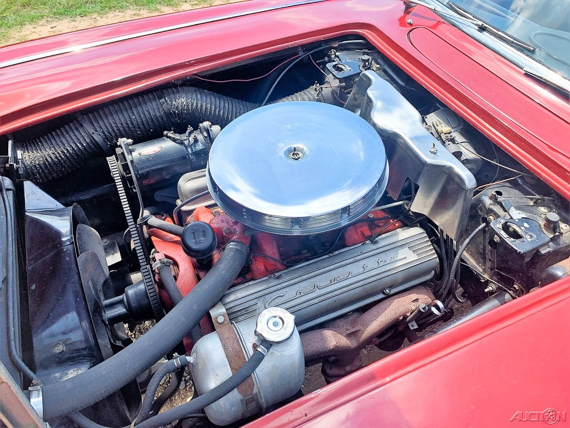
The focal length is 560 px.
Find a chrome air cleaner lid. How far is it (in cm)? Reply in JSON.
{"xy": [297, 168], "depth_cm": 105.5}
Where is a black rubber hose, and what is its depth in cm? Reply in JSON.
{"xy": [129, 125], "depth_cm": 129.6}
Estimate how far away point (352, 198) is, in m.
1.015
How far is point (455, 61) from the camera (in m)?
1.342
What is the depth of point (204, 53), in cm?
136.8
